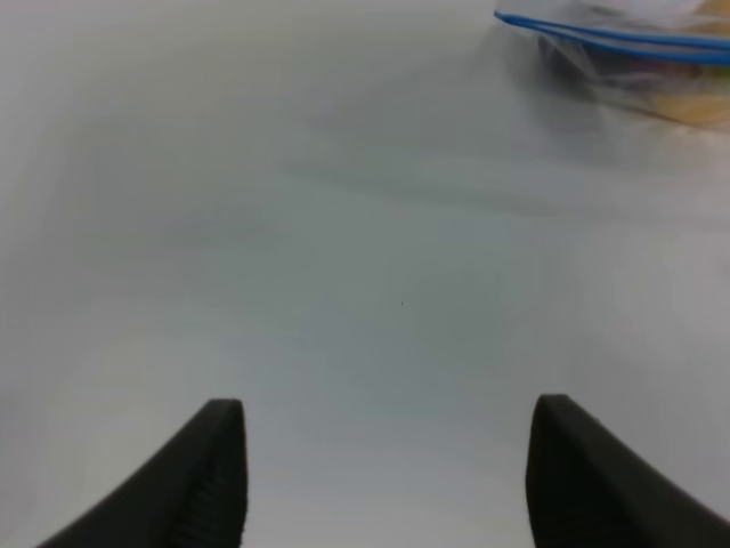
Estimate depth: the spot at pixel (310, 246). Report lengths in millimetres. Depth: 379 mm.
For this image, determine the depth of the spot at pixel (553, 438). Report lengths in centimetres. 10.9 cm, roughly.
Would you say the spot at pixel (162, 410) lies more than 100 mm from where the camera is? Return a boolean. True
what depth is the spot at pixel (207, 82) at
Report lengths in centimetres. It's roughly 44.3 cm from the lens.
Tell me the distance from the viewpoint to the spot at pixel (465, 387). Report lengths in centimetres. Maybe 33.7 cm.
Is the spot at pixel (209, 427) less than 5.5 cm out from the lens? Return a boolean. False
